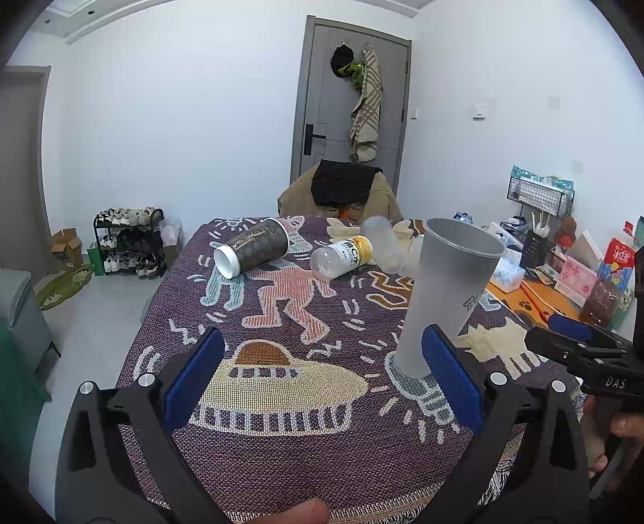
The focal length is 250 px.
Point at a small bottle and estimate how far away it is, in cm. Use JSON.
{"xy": [342, 256], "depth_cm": 45.0}
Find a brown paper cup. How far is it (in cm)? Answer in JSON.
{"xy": [252, 252], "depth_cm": 43.7}
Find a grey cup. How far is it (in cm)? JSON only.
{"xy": [443, 294], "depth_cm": 19.9}
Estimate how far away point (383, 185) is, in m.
1.074
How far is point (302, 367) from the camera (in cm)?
27.6
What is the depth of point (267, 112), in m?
1.547
